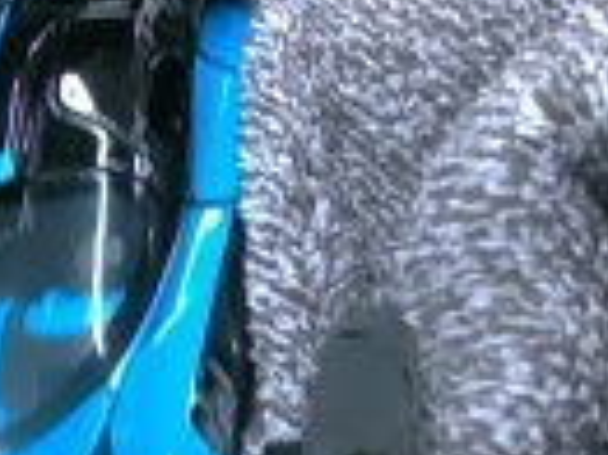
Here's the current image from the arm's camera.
If I'm looking through this camera, how far away is the surface at x=290, y=313? Answer in a sentence.
I'd estimate 9.9 cm.

What's the range from the camera to the surface at x=271, y=369? Tell me briefly.
9.7 cm, roughly.

distance camera the surface at x=71, y=118
Tell me briefly.
12.9 cm from the camera.

Next, the distance between the surface at x=197, y=406 and the surface at x=252, y=109. Tell me briefly.
Straight line: 3.1 cm.

Relative to the camera, is the surface at x=197, y=406 nearer than the surface at x=34, y=155?
yes

How far from the camera would you say the surface at x=95, y=132 is? Answer in a sentence.
The depth is 12.8 cm.

Straight-line distance, the surface at x=71, y=118 to the surface at x=95, y=132? Answer in a sentence.
I get 0.3 cm.

